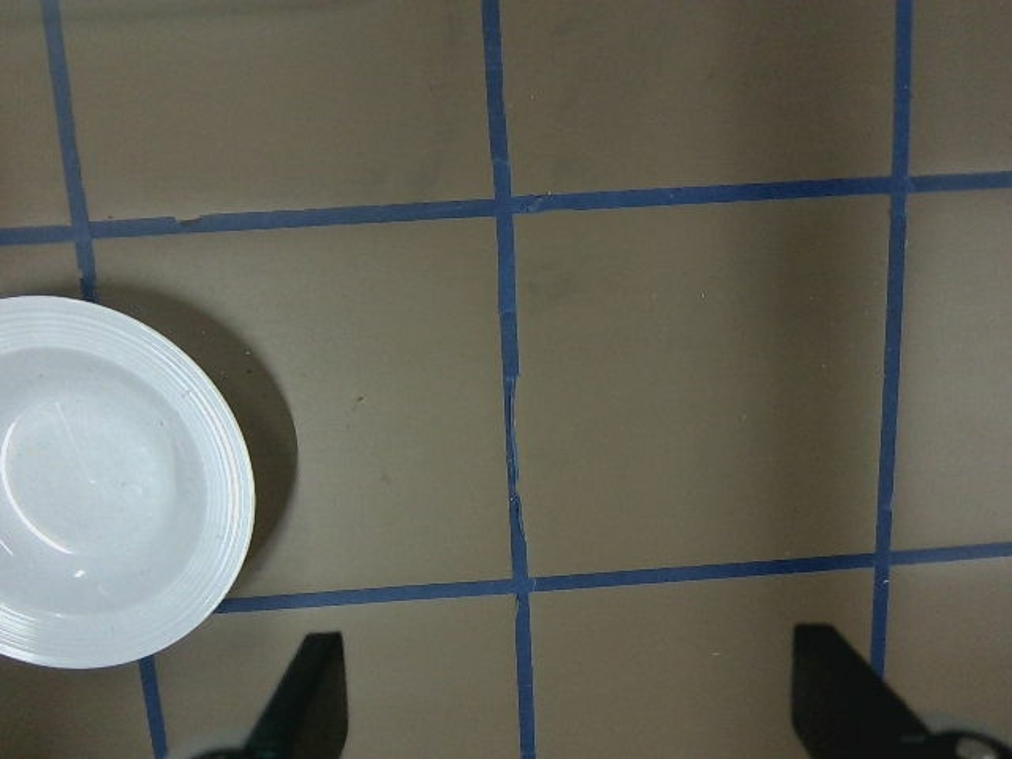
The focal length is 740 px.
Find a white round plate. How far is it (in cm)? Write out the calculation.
Location: (128, 473)
Endpoints: (127, 317), (127, 660)
Size in the image = 660 - 317 = 343 px
Physical size ≈ 20.7 cm
Distance = focal length × physical size / size in the image = 740 × 20.7 / 343 = 44.7 cm
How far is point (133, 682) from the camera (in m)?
0.48
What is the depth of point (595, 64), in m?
0.42
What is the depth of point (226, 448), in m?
0.42
